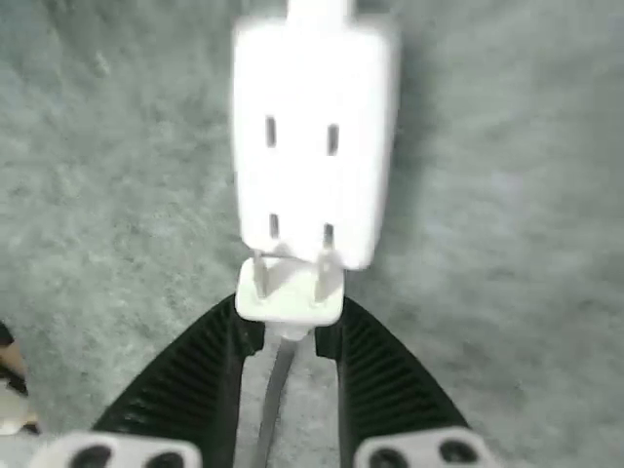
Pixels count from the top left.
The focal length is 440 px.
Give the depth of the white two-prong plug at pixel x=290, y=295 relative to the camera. ~109 millimeters
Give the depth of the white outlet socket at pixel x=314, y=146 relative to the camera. ~88 millimeters
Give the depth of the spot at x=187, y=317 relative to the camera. ~154 millimeters
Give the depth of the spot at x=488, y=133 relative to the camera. ~96 millimeters
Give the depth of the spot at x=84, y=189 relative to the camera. ~135 millimeters
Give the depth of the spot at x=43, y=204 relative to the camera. ~143 millimeters
